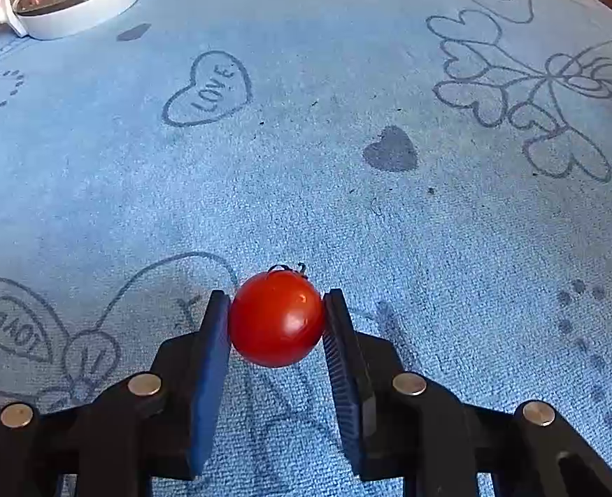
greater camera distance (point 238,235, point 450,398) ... Point 238,235
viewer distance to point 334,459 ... 0.136 meters
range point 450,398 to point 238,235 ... 0.138 meters
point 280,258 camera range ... 0.190 meters
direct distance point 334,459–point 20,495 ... 0.107 meters
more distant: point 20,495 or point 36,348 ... Point 36,348
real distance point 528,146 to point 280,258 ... 0.163 meters
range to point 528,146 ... 0.229 meters
